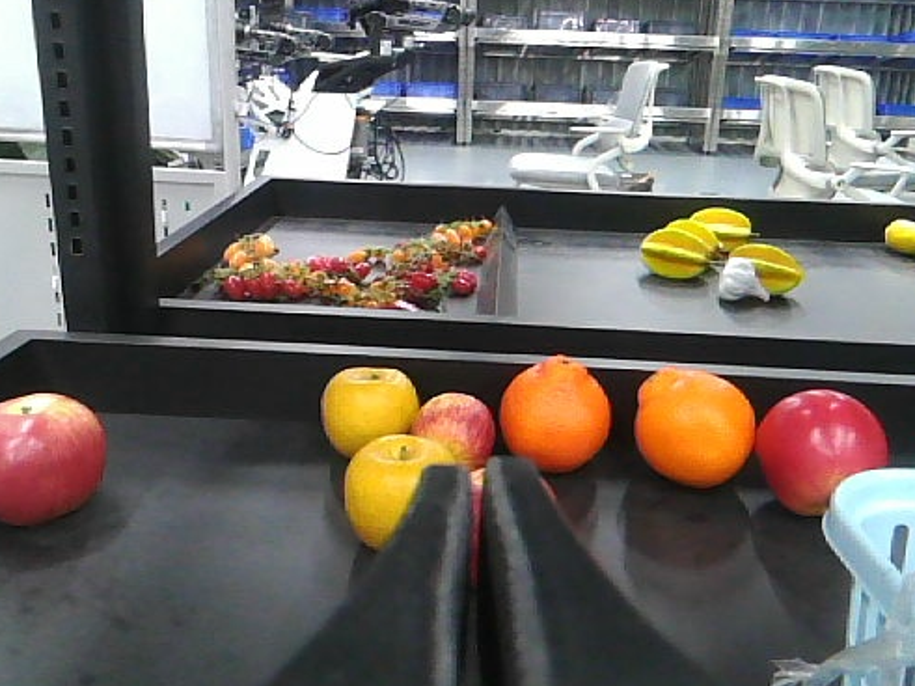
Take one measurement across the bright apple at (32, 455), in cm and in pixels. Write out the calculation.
Real size: about 8.8 cm
Opposite edges: (15, 398), (52, 519)
Size in the image = sqrt((52 - 15)^2 + (519 - 398)^2) = 127 px
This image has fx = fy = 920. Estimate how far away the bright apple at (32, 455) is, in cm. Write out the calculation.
Distance = focal length * real size / size in the image = 920 * 8.8 / 127 = 63.7 cm
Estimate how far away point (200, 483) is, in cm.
71.1
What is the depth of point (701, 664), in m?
0.535
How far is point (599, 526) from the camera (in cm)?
67.8
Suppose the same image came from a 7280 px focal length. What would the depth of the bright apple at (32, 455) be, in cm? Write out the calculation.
Distance = focal length * real size / size in the image = 7280 * 8.8 / 127 = 504.4 cm
